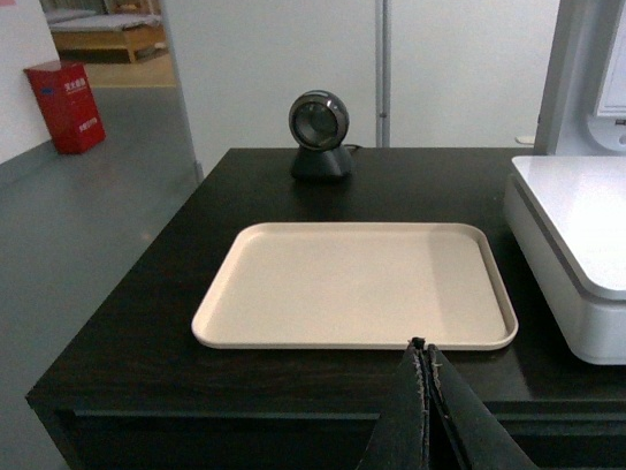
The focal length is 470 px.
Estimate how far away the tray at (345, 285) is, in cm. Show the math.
Real size ≈ 30.1 cm
Opposite edges: (211, 284), (503, 287)
Size in the image = √((503 - 211)² + (287 - 284)²) = 292 px
Depth = focal length × real size / size in the image = 470 × 30.1 / 292 = 48.4 cm
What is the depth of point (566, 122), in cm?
63.1
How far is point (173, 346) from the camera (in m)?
0.424
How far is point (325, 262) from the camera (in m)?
0.538
